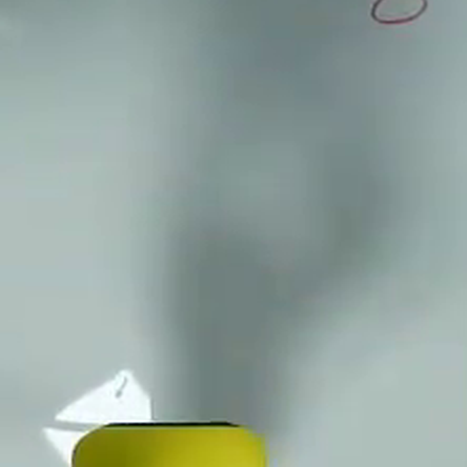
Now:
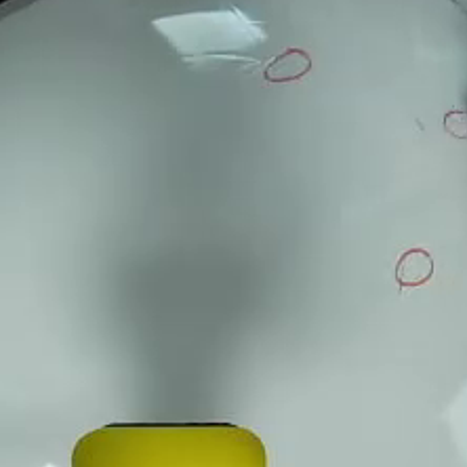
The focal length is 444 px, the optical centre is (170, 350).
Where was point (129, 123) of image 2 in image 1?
[212, 61]
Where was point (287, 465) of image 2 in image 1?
[355, 460]
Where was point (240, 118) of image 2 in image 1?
[345, 63]
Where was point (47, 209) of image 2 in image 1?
[114, 162]
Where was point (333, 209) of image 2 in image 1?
[445, 182]
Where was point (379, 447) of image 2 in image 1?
[452, 450]
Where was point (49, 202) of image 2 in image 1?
[116, 154]
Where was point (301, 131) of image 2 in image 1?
[415, 84]
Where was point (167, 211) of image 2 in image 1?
[254, 170]
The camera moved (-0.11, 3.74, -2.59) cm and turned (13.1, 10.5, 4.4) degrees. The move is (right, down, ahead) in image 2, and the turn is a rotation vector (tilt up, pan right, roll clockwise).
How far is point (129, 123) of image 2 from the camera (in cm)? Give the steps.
Match in image 1: (212, 61)
Lens distortion: too large to triangulate
Depth ≈ 23.3 cm
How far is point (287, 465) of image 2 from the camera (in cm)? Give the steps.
Match in image 1: (355, 460)
Lens distortion: too large to triangulate
Depth ≈ 24.2 cm
